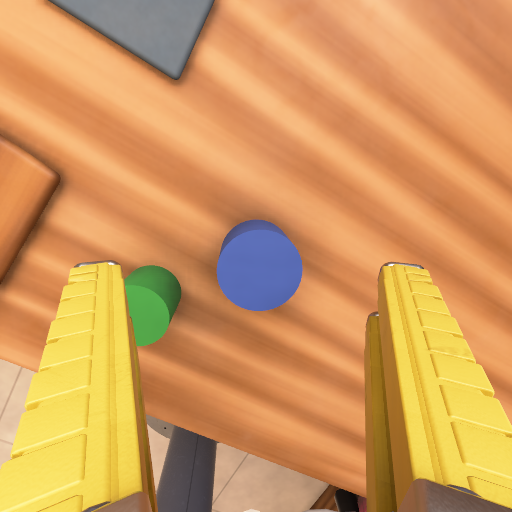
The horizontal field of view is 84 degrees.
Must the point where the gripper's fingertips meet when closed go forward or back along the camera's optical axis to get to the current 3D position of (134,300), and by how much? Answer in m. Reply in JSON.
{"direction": "forward", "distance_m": 0.052}

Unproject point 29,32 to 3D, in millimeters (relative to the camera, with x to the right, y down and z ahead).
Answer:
(-151, -149, 188)

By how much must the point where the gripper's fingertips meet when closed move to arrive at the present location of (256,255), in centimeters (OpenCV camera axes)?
(0.1, -2.2, 4.8)

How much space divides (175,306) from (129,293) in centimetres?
3.9

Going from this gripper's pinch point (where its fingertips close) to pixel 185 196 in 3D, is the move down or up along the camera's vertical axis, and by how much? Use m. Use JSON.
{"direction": "up", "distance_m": 0.069}

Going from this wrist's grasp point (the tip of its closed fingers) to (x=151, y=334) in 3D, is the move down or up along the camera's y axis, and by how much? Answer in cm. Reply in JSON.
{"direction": "down", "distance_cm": 3.6}

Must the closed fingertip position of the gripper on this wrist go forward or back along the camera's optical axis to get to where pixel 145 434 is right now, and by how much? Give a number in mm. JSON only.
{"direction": "back", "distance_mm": 56}

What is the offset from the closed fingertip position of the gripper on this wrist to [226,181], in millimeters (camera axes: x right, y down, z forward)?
(-22, -80, 77)

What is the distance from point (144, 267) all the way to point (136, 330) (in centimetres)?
5.3

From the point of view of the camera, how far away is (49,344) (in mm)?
80

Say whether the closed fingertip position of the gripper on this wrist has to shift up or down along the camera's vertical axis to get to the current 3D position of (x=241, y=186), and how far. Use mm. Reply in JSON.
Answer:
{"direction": "up", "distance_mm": 77}

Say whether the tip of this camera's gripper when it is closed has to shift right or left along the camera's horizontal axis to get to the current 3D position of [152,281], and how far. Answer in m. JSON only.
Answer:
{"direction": "left", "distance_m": 0.075}

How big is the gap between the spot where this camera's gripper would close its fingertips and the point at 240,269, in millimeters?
53

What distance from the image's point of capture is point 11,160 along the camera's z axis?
0.198 metres

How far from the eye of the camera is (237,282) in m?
0.198

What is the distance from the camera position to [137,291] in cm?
19.5

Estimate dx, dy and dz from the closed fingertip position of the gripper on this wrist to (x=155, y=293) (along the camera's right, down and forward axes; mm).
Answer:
(-69, 5, 51)

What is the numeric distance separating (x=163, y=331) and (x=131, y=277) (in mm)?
47

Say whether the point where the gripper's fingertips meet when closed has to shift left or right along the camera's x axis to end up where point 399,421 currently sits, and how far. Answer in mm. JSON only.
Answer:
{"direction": "right", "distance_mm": 36}

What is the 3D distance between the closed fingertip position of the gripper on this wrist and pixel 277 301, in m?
0.062
